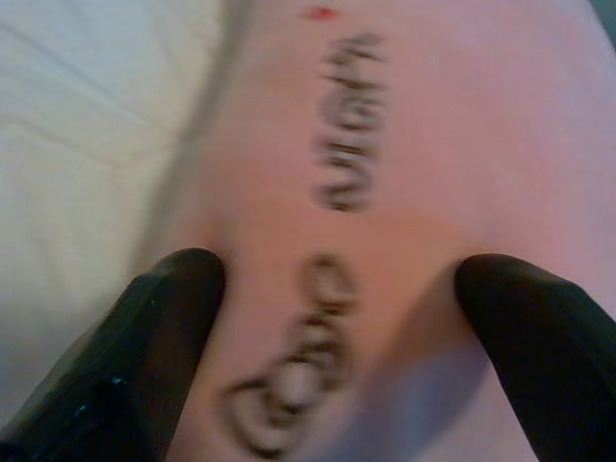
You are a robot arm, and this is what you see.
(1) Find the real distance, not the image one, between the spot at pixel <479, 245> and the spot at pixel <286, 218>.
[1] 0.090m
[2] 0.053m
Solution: 2
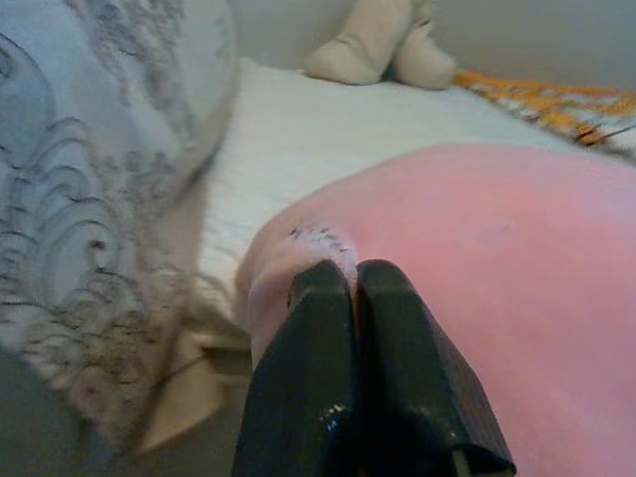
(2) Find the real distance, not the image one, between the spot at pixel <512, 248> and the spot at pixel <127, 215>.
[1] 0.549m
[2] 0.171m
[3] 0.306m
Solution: 3
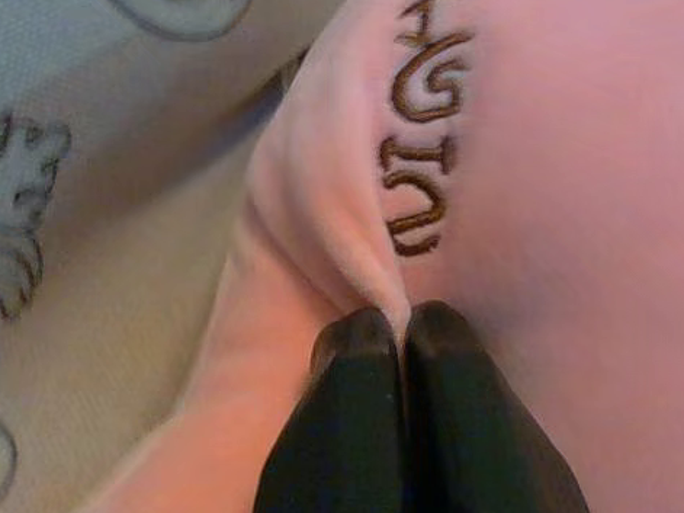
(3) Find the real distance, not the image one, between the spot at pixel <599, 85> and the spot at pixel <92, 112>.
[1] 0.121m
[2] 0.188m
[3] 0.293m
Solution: 1
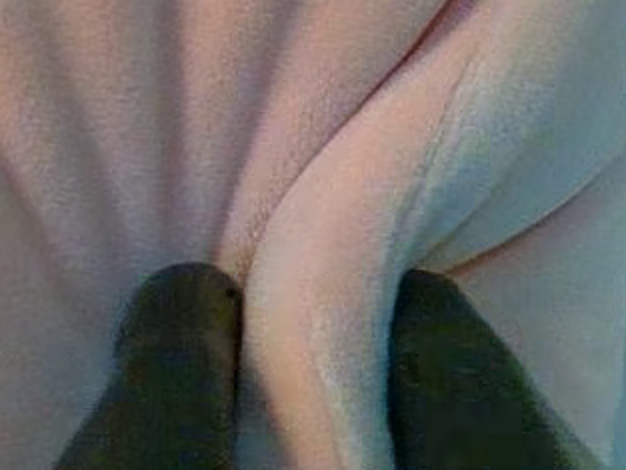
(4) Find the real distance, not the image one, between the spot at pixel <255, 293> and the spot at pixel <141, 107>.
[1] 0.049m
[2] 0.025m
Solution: 2
